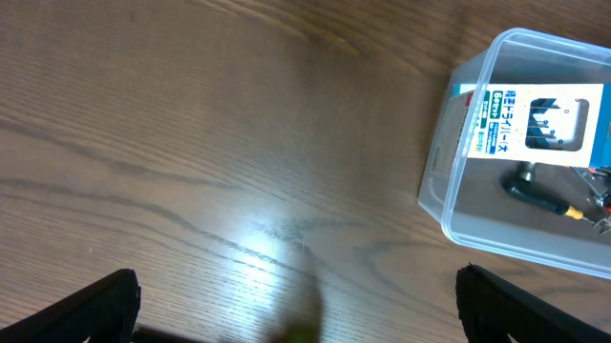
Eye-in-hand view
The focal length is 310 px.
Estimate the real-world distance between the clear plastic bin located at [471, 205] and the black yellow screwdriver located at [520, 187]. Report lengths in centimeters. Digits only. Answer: 5.6
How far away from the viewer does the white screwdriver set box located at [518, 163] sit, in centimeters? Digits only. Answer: 35.7
